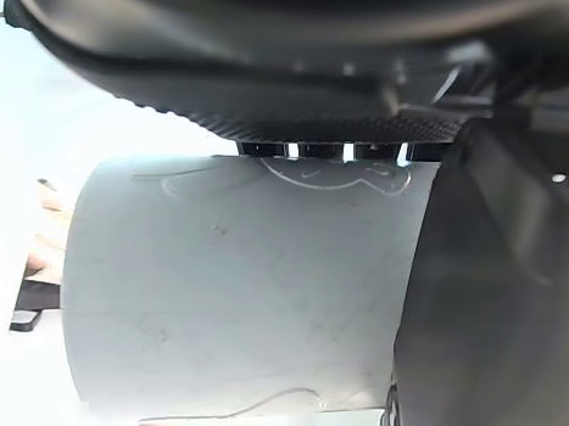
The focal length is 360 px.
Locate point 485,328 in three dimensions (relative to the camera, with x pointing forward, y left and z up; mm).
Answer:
(46, -28, -16)

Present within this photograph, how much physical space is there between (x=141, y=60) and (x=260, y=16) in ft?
0.059

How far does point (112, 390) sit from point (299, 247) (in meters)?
0.052

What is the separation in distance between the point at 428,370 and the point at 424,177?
0.155 ft

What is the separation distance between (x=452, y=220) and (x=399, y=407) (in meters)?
0.044

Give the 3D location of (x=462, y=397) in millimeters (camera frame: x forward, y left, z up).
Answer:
(50, -27, -28)

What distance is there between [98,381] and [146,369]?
0.037ft

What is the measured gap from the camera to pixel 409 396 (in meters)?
0.063

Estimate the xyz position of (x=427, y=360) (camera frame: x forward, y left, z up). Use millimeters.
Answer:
(58, -24, -25)

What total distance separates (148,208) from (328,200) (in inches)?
1.62

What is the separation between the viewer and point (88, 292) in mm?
83

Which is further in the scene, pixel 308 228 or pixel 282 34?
pixel 308 228

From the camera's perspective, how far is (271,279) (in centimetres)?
7.6

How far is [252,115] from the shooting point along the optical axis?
0.211 feet

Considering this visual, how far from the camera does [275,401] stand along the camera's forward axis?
8.0 centimetres

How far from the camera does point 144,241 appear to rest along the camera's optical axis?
84mm

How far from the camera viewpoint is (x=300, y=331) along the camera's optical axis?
75 millimetres

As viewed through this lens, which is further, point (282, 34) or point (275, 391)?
point (275, 391)

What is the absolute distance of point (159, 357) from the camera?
3.15 inches

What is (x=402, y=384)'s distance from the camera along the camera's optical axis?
0.215ft

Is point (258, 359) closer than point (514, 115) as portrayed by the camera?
No
